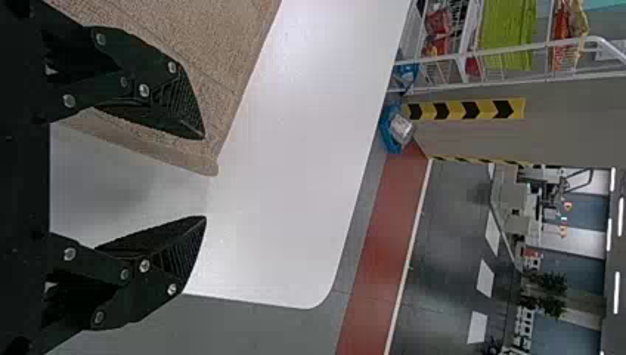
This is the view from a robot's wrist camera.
distance between the wall strip at x=455, y=110 and the spot at pixel x=542, y=130 = 0.55 m
distance camera to the spot at pixel x=580, y=295 = 10.96 m
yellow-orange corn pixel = no yellow-orange corn in this image
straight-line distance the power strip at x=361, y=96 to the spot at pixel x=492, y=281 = not visible
